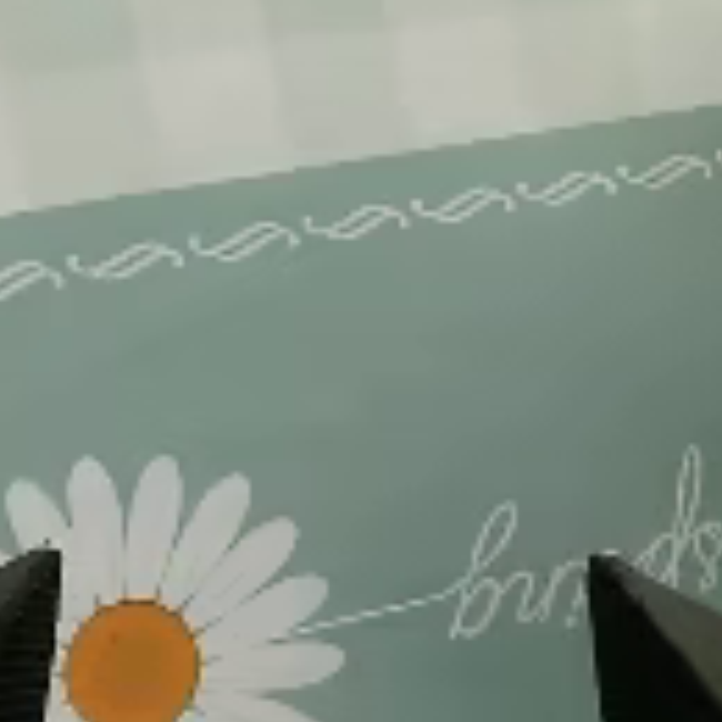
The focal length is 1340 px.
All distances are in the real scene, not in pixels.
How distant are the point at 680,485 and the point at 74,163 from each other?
21.0cm

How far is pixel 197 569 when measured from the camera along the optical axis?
380 mm

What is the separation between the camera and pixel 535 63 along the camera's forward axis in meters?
0.422

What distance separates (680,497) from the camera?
1.384ft

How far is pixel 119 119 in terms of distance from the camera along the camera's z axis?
0.386m

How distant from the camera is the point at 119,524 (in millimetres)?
376

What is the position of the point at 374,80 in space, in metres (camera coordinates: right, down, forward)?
(0.004, -0.085, 0.408)

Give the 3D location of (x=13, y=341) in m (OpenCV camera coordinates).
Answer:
(-0.097, -0.005, 0.373)

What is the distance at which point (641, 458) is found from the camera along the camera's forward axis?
42.0cm

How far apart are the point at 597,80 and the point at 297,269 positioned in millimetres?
117

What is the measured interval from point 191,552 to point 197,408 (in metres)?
0.042

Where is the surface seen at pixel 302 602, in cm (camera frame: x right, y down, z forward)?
(-1.7, 7.0, 38.7)

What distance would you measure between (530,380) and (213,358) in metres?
0.098

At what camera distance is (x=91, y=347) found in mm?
378

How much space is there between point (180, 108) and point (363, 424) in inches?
4.23

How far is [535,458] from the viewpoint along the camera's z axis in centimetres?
41.0

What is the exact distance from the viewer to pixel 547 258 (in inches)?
16.45

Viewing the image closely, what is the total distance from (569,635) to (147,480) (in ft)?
0.451
